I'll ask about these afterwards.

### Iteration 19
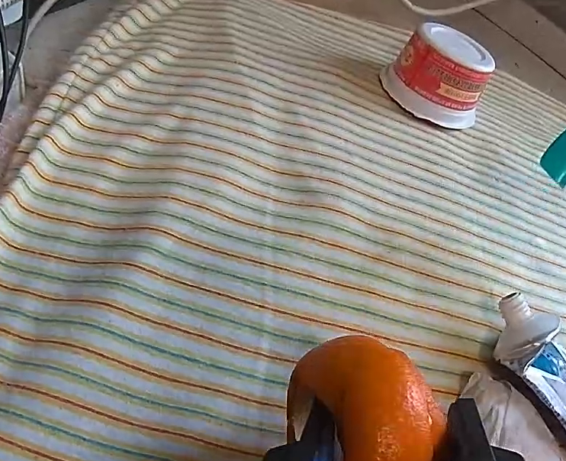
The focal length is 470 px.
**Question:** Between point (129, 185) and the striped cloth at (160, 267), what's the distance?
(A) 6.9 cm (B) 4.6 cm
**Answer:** B


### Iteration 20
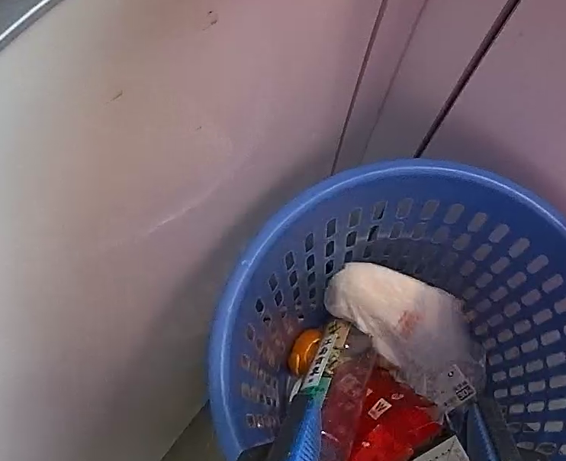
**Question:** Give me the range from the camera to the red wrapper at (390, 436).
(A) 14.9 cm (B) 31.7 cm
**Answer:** B

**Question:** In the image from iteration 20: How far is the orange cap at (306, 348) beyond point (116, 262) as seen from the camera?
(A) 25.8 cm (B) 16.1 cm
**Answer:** B

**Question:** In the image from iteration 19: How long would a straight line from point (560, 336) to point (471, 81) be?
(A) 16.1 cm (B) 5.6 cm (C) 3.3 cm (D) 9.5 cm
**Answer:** A

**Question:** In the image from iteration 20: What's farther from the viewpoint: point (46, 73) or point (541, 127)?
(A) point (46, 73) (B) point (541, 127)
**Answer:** B

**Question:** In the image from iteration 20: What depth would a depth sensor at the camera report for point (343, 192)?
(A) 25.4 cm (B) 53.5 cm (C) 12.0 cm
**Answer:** A

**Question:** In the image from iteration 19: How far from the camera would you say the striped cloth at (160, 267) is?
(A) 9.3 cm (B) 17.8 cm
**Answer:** B

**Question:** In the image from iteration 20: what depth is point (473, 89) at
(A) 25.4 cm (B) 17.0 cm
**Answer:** A

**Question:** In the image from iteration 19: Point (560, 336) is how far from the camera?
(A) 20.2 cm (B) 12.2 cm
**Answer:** A

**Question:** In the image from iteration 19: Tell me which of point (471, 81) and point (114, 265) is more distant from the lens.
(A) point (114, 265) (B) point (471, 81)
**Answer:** B

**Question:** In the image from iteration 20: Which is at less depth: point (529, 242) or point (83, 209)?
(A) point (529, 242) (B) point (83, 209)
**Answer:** B

